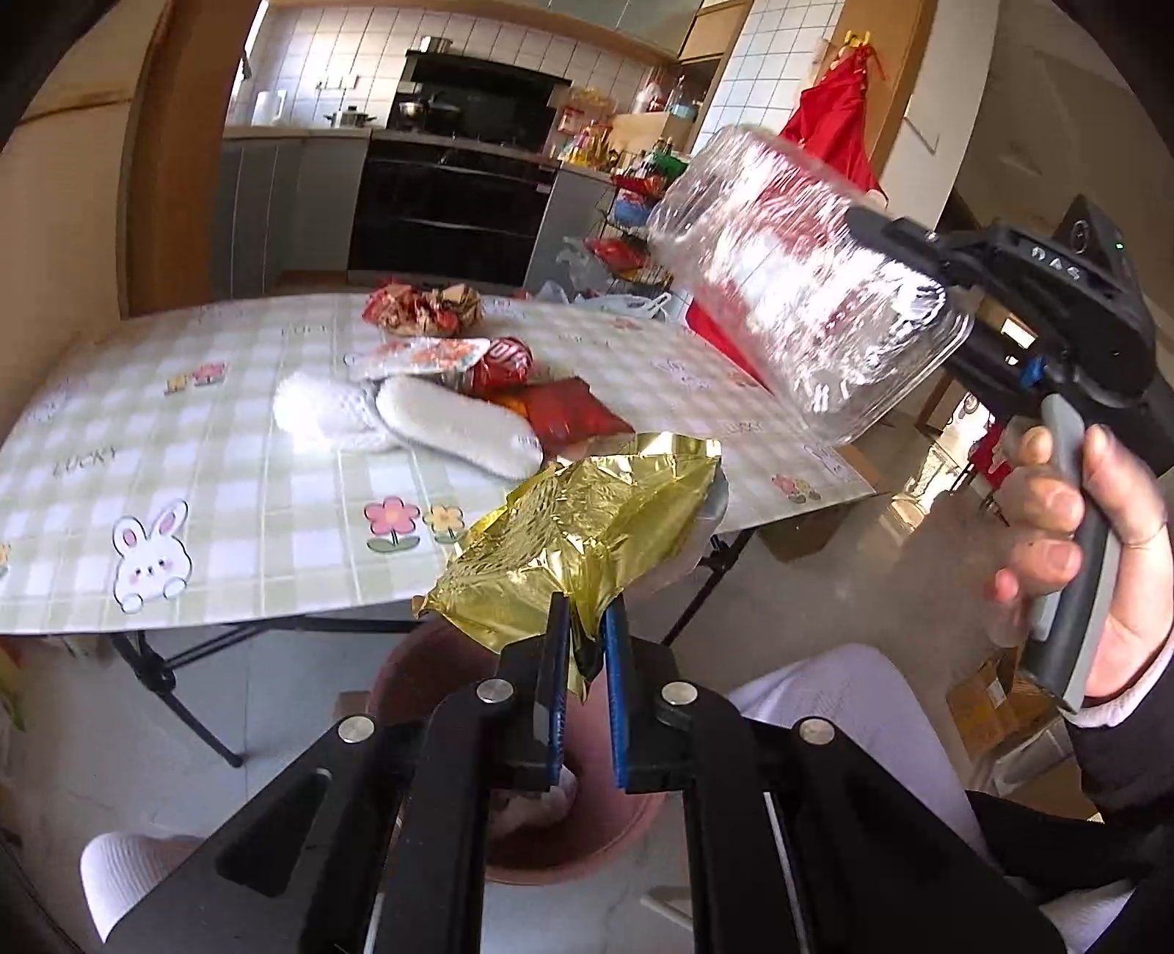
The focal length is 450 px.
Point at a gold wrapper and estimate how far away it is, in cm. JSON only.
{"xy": [585, 528], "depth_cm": 14.1}
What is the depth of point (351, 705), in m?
0.498
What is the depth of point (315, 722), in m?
0.560
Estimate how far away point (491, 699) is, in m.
0.076
